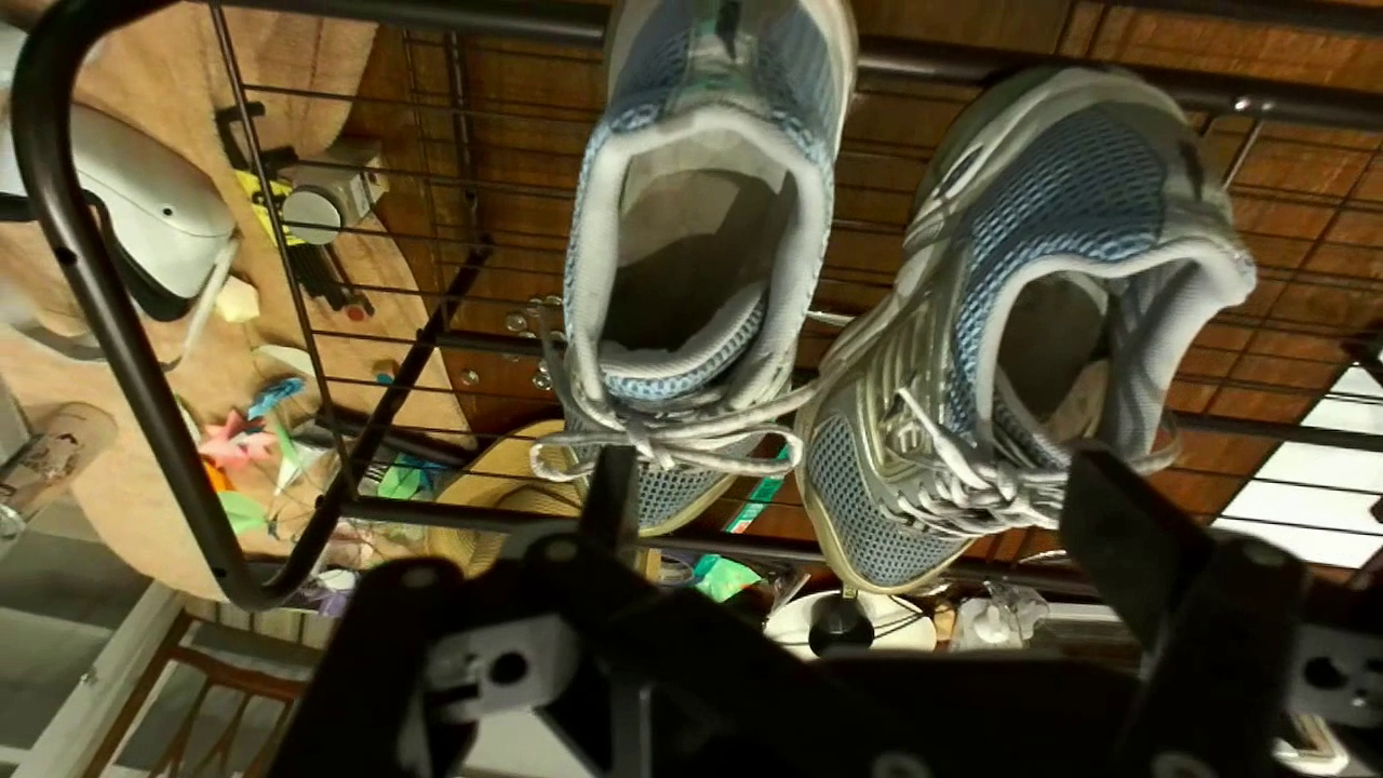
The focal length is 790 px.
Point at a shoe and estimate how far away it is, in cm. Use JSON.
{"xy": [1077, 260], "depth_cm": 23.1}
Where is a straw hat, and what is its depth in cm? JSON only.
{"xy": [501, 484], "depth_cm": 85.4}
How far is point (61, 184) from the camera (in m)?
0.236
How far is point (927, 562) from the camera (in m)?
0.388
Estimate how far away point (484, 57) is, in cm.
60.9
